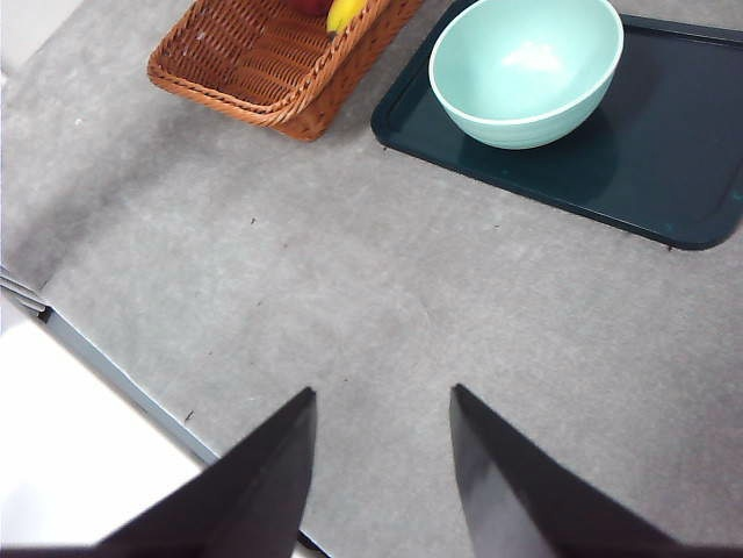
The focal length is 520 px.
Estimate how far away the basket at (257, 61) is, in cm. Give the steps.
Actual size ≈ 19.2 cm
Opposite edges: (148, 70), (367, 70)
Apparent size = 367 - 148 = 219 px
Depth = focal length * actual size / apparent size = 520 * 19.2 / 219 = 45.6 cm
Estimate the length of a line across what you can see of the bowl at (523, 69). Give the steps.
Actual size ≈ 11.1 cm
Opposite edges: (430, 74), (612, 74)
Apparent size = 612 - 430 = 182 px
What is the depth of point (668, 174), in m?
0.33
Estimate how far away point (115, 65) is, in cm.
59.6
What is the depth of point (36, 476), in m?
0.38
